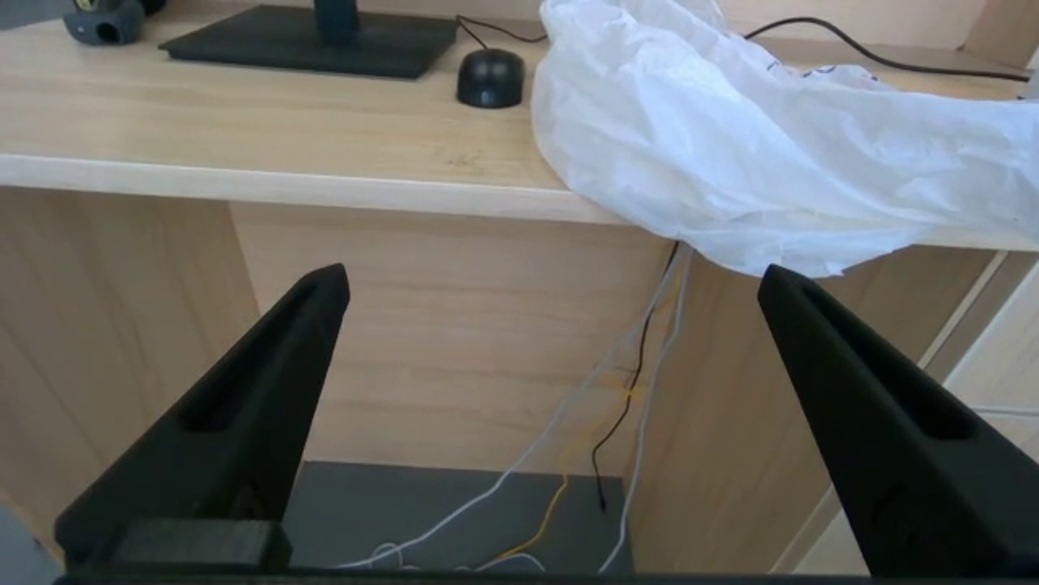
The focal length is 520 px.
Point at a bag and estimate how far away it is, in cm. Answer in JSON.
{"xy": [776, 164], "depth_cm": 22.4}
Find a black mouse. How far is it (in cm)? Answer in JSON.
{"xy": [492, 73], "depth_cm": 39.4}
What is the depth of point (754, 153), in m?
0.23
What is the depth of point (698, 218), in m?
0.24
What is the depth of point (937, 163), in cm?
19.5
